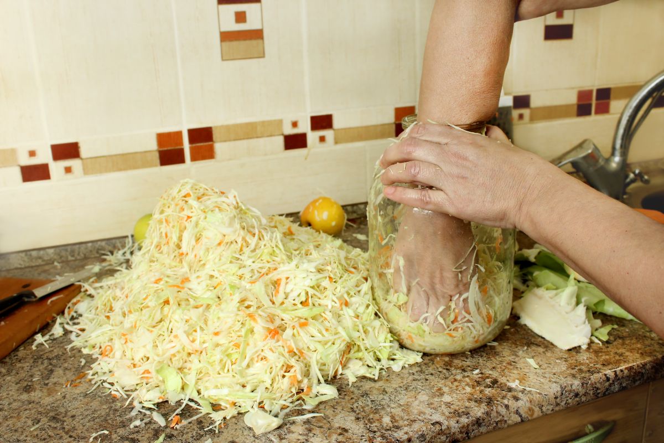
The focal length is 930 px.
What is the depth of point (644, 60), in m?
1.507
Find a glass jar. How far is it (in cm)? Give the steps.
Location: (471, 273)
Edges: (369, 193), (492, 339)
Size in the image = √((492 - 369)² + (339 - 193)²) = 191 px
True size ≈ 19.5 cm
Depth = focal length × true size / size in the image = 930 × 19.5 / 191 = 94.9 cm
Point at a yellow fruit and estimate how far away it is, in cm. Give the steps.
Location: (324, 216)
Edges: (302, 210), (345, 220)
Size in the image = √((345 - 302)² + (220 - 210)²) = 44 px
True size ≈ 6.1 cm
Depth = focal length × true size / size in the image = 930 × 6.1 / 44 = 128.9 cm
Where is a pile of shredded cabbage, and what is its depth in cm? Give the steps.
Location: (232, 313)
Edges: (70, 305), (418, 355)
Size in the image = √((418 - 70)² + (355 - 305)²) = 352 px
True size ≈ 36.4 cm
Depth = focal length × true size / size in the image = 930 × 36.4 / 352 = 96.2 cm
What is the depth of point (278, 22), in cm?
128.3
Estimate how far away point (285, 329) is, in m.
0.943
